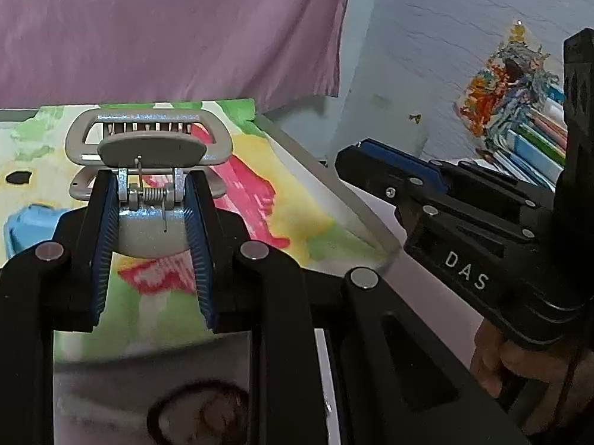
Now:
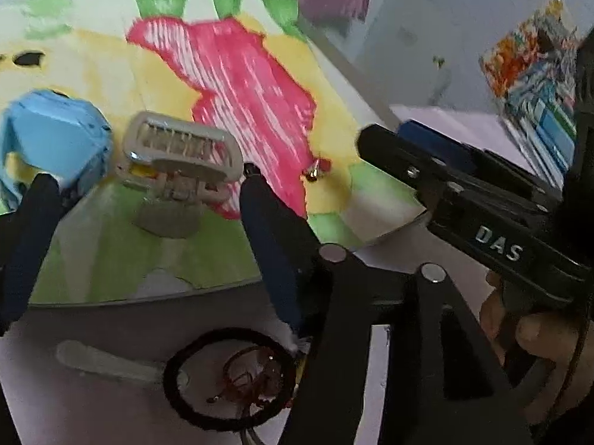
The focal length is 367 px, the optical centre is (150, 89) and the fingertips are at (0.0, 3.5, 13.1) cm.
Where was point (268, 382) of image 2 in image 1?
[238, 421]
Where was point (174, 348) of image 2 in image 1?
[153, 399]
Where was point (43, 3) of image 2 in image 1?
[28, 128]
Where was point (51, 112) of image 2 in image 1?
[42, 221]
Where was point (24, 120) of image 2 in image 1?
[21, 229]
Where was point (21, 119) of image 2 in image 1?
[18, 229]
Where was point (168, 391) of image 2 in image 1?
[152, 432]
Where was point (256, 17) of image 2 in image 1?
[216, 122]
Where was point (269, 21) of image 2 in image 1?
[229, 123]
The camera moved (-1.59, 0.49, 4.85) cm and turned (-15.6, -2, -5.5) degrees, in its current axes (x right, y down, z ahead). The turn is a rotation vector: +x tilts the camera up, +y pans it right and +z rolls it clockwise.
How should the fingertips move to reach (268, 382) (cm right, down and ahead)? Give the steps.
In image 1: (238, 421)
Lens distortion: too large to triangulate
Estimated depth ~ 11.4 cm
Right of the camera ~ 5.0 cm
Down from the camera ~ 12.6 cm
From the fingertips = (right, down, depth) - fingertips = (5.0, 12.6, 11.4) - (0.0, 3.5, 13.1) = (5.0, 9.1, -1.7) cm
Between the fingers? no
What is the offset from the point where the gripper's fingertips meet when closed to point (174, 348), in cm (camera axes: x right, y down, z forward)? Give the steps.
In image 1: (153, 399)
Lens distortion: too large to triangulate
Estimated depth ~ 13.0 cm
Right of the camera ~ 1.0 cm
Down from the camera ~ 11.3 cm
From the fingertips = (right, down, depth) - fingertips = (1.0, 11.3, 13.0) - (0.0, 3.5, 13.1) = (1.0, 7.8, -0.1) cm
Between the fingers? no
